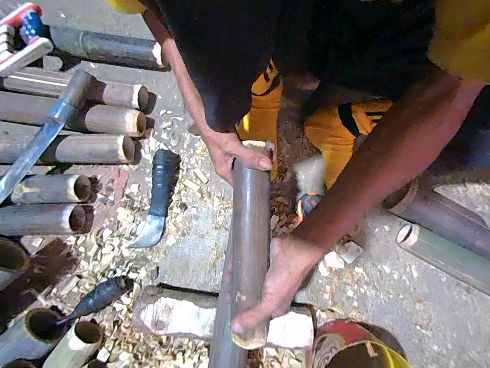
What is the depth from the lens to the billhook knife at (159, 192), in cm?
49.8
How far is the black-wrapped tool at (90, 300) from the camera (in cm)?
43.6
